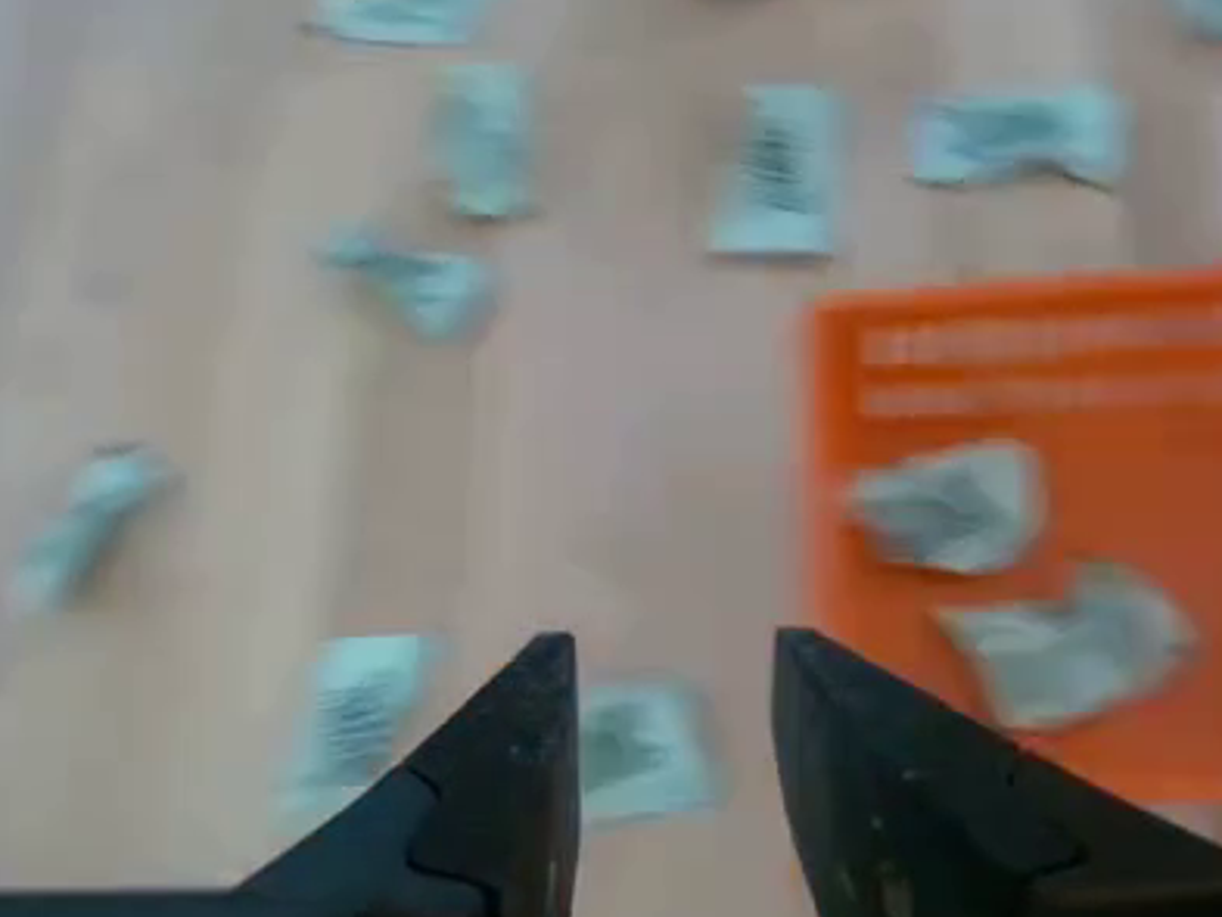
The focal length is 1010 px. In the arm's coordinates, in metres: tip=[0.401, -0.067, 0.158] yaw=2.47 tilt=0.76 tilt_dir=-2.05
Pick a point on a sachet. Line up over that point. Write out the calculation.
Sachet: at (638, 753)
Going straight down, the gripper lands at: (736, 800)
Offset right in the image ≈ -0.024 m
Offset up in the image ≈ 0.013 m
Image right, in the arm's axes = (cos(yaw), sin(yaw)) = (cos(2.47), sin(2.47)) = (-0.783, 0.622)
Image up, in the arm's axes = (-sin(yaw), cos(yaw)) = (-0.622, -0.783)
Move = offset right × image right + offset up × image up = -0.024 × (-0.783, 0.622) + 0.013 × (-0.622, -0.783) = (0.011, -0.025) m
Goal = tip + move = (0.401, -0.067) + (0.011, -0.025) = (0.412, -0.092) m
Distance to move = √(0.011² + (-0.025)²) = 0.027 m
Lined up before moving (within 0.02 m)? 0.027 ≥ 0.02, so no
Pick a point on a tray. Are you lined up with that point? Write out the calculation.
Tray: at (1189, 508)
Going straight down, the gripper lands at: (736, 800)
Offset right in the image ≈ 0.119 m
Offset up in the image ≈ 0.068 m
Image right, in the arm's axes = (cos(yaw), sin(yaw)) = (cos(2.47), sin(2.47)) = (-0.783, 0.622)
Image up, in the arm's axes = (-sin(yaw), cos(yaw)) = (-0.622, -0.783)
Move = offset right × image right + offset up × image up = 0.119 × (-0.783, 0.622) + 0.068 × (-0.622, -0.783) = (-0.135, 0.021) m
Goal = tip + move = (0.401, -0.067) + (-0.135, 0.021) = (0.266, -0.046) m
Distance to move = √((-0.135)² + 0.021²) = 0.137 m
Lined up (within 0.02 m)? 0.137 ≥ 0.02, so no
